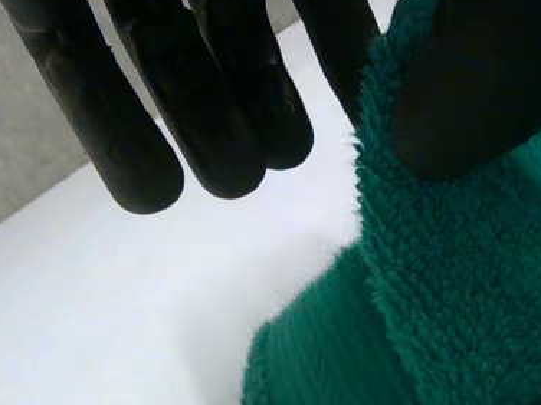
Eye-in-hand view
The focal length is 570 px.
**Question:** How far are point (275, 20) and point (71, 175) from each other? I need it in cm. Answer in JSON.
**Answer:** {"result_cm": 31.4}

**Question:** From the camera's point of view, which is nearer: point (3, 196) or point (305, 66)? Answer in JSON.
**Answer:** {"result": "point (305, 66)"}

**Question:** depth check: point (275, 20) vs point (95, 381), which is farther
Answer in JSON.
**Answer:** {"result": "point (275, 20)"}

